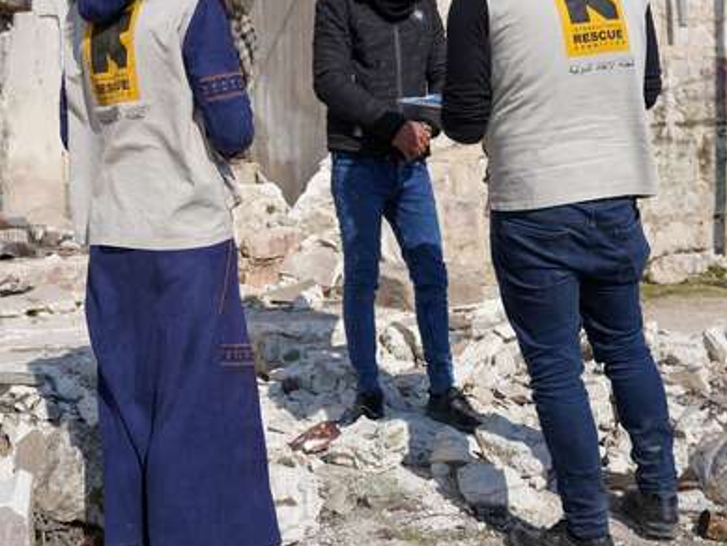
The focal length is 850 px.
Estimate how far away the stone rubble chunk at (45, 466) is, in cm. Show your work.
Edge pixels: (63, 423), (63, 522)
True span ≈ 30.8 cm
Apparent span = 522 - 423 = 99 px
Distance = focal length * true span / apparent span = 850 * 30.8 / 99 = 264.4 cm
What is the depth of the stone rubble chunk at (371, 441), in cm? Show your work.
Edge pixels: (322, 454), (409, 446)
True span ≈ 31.3 cm
Apparent span = sqrt((409 - 322)^2 + (454 - 446)^2) = 87 px
Distance = focal length * true span / apparent span = 850 * 31.3 / 87 = 305.8 cm
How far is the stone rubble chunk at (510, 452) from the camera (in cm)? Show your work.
Edge pixels: (475, 436), (553, 474)
True span ≈ 30.3 cm
Apparent span = sqrt((553 - 475)^2 + (474 - 436)^2) = 87 px
Distance = focal length * true span / apparent span = 850 * 30.3 / 87 = 296.0 cm
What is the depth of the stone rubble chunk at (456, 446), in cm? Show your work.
Edge pixels: (430, 447), (476, 447)
True span ≈ 15.8 cm
Apparent span = 476 - 430 = 46 px
Distance = focal length * true span / apparent span = 850 * 15.8 / 46 = 292.0 cm
